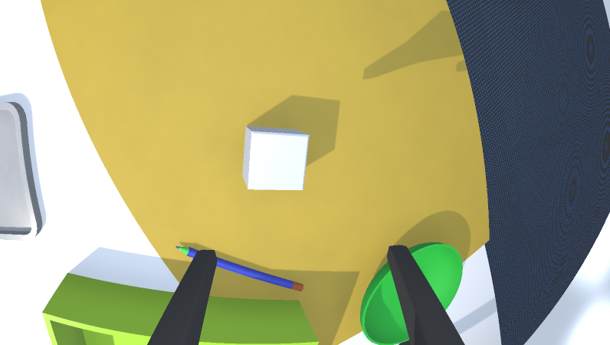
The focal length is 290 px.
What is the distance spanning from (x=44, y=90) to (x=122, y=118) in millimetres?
83

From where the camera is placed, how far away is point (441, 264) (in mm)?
324

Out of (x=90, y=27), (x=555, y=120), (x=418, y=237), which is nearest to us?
(x=90, y=27)

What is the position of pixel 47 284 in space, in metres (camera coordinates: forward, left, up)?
(0.200, 0.262, -0.116)

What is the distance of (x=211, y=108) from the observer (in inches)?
8.57

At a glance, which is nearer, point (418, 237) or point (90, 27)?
point (90, 27)

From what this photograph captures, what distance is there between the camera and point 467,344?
45.4 centimetres

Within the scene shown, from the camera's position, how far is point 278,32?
0.218 m

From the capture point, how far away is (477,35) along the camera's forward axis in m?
1.257

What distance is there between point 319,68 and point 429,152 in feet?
0.491

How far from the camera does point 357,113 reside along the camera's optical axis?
0.256 metres

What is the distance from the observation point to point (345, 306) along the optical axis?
31.1 cm

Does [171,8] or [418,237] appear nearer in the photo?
[171,8]

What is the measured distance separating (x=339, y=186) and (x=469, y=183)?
18.2cm

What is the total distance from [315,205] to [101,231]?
198mm

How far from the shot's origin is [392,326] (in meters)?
0.325

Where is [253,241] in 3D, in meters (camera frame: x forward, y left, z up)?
(0.256, 0.047, -0.063)

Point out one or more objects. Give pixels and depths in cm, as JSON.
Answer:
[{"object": "bowl", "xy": [385, 298], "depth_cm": 32.3}, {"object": "block", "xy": [274, 159], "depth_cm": 20.1}, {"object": "pen", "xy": [248, 271], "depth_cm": 25.4}, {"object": "tray", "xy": [4, 174], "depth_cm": 16.4}]
